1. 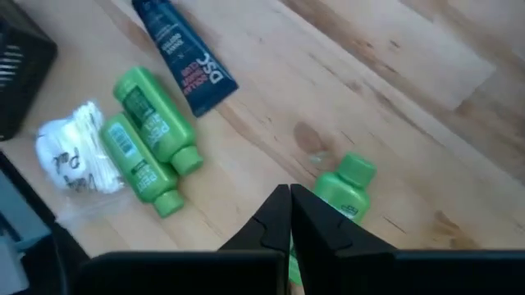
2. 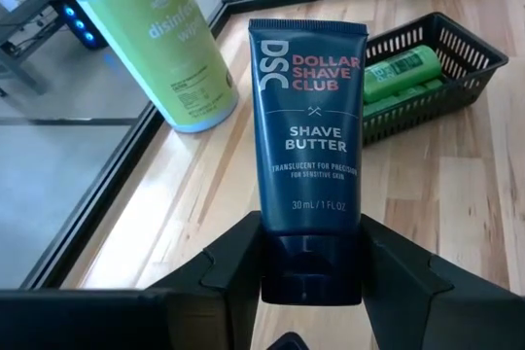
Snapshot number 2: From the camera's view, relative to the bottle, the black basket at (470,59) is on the right.
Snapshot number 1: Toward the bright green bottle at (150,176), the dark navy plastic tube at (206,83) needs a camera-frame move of 4.8 centimetres to the left, 7.6 centimetres down and 0.7 centimetres forward.
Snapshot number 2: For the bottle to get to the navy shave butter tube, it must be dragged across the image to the right.
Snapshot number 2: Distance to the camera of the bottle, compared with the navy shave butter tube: farther.
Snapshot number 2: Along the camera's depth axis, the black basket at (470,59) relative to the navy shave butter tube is farther.
